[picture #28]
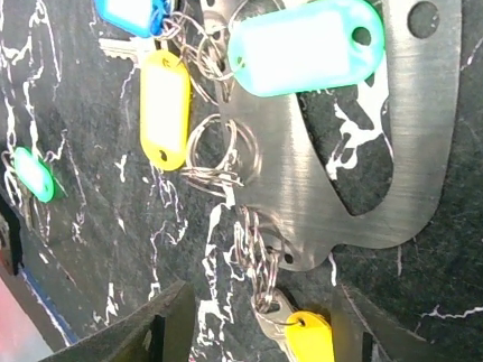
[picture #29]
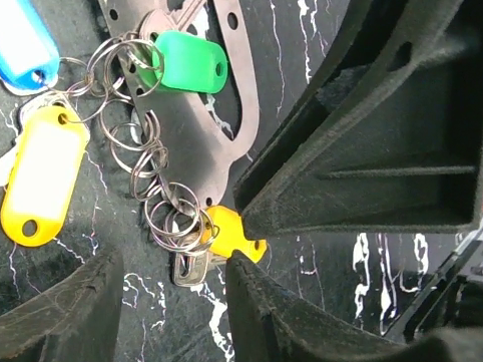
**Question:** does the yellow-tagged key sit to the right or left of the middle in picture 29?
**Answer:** Left.

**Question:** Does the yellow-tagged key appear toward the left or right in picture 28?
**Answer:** Right.

